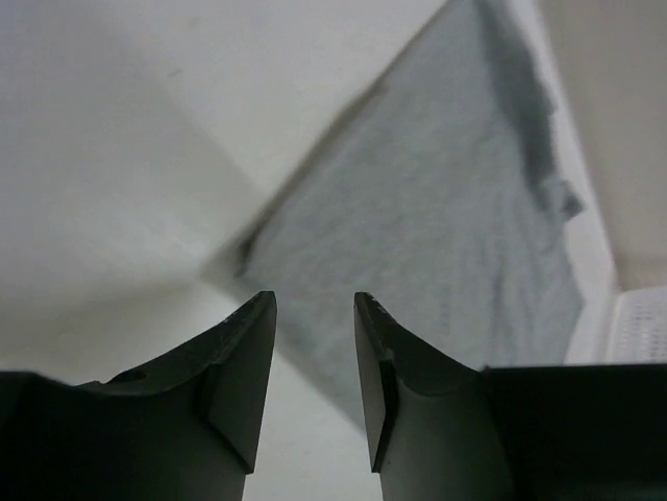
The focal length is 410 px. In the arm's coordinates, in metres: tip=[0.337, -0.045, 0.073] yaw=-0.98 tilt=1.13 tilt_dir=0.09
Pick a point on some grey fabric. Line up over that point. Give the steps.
Grey fabric: at (434, 209)
Where the gripper would land: (234, 295)
Offset right in the image ≈ 0.162 m
Offset up in the image ≈ 0.056 m
Image right, in the arm's axes = (cos(yaw), sin(yaw)) = (cos(-0.98), sin(-0.98)) = (0.557, -0.830)
Image up, in the arm's axes = (-sin(yaw), cos(yaw)) = (0.830, 0.557)
Move = offset right × image right + offset up × image up = 0.162 × (0.557, -0.830) + 0.056 × (0.830, 0.557) = (0.137, -0.103) m
Target = tip + move = (0.337, -0.045) + (0.137, -0.103) = (0.474, -0.148) m
Length of the move = √(0.137² + (-0.103)²) = 0.171 m
Lined up before the move (within 0.02 m)? 0.171 ≥ 0.02, so no
